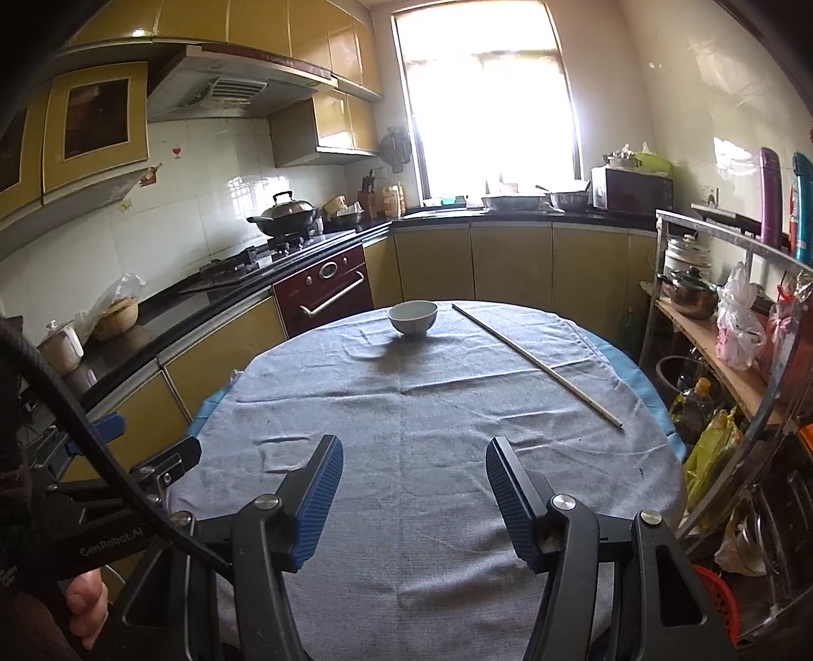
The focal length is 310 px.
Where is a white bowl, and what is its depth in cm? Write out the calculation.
Pixel: (413, 317)
Opposite edges: (388, 318), (436, 318)
Size in pixels = 436 - 388 = 48 px
Actual size ≈ 11.2 cm
Distance = focal length · actual size / size in pixels = 310 · 11.2 / 48 = 72.3 cm
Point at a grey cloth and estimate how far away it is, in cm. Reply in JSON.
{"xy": [432, 407], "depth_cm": 49.0}
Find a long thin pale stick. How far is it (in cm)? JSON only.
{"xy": [534, 359], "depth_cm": 55.9}
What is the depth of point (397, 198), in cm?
189.9
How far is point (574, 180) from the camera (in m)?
1.533
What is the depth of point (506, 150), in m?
1.713
